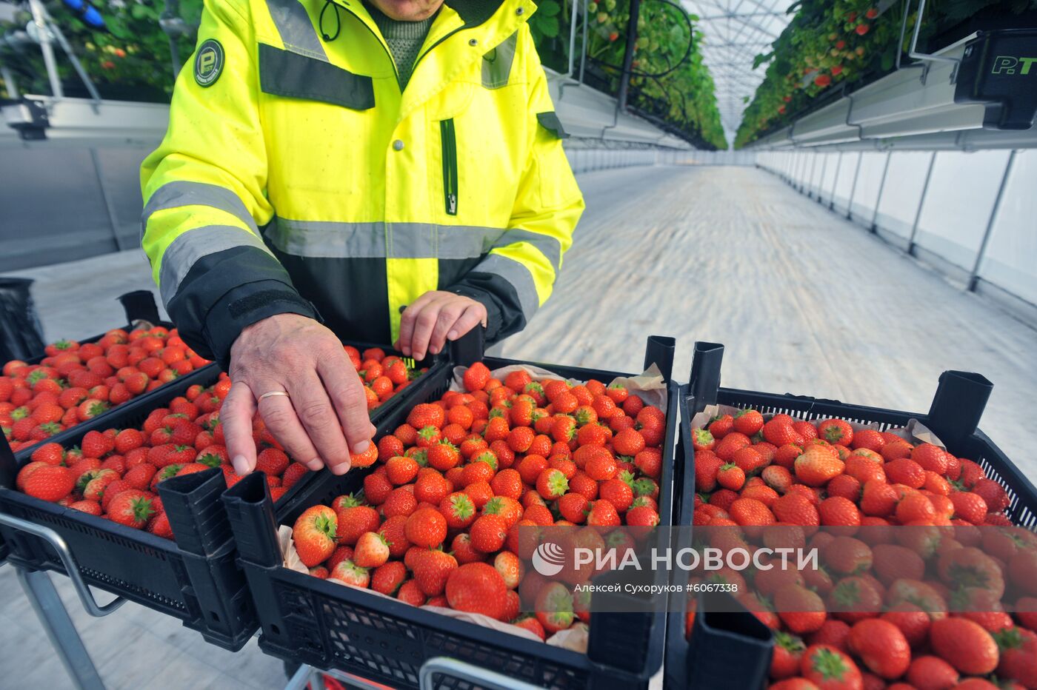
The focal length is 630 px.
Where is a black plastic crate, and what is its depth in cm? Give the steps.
Pixel: (417, 630)
Edge pixels: (249, 586), (663, 614)
Apparent size = √((663 − 249)² + (614 − 586)²) = 415 px
Physical size ≈ 28.6 cm
Depth = focal length × physical size ÷ apparent size = 630 × 28.6 ÷ 415 = 43.4 cm
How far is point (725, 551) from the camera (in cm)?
50.6
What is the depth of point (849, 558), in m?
0.48
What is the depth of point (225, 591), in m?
0.45
